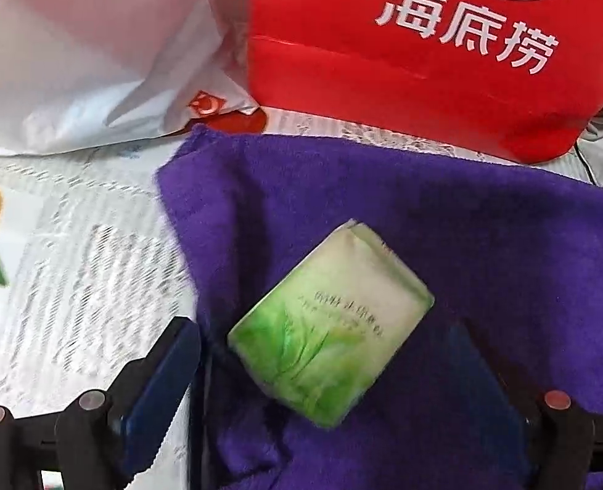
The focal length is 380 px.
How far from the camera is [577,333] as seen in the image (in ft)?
0.592

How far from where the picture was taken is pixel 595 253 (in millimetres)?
205

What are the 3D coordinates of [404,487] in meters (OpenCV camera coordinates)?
(0.044, 0.109, 0.140)

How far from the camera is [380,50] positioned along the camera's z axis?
17.6cm

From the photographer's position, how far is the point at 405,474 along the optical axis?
143mm

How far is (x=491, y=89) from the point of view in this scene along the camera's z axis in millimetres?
180

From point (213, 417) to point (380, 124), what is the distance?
18.9 centimetres

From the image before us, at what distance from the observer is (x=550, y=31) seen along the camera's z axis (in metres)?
0.137

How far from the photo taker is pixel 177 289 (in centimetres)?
17.2

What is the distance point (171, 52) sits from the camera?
17.0 centimetres

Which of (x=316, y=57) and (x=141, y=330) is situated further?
(x=316, y=57)

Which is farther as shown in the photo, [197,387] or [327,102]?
[327,102]

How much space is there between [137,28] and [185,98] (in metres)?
0.057

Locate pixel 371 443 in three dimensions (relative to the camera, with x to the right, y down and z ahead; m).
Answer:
(0.029, 0.088, 0.148)

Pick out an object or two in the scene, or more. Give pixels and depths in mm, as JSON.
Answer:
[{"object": "purple towel", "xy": [454, 238], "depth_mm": 196}, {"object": "green tissue pack", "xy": [331, 328], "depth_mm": 142}]

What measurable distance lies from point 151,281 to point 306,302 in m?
0.079

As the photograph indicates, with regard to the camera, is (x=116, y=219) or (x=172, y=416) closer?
(x=172, y=416)

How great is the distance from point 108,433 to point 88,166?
0.173 meters
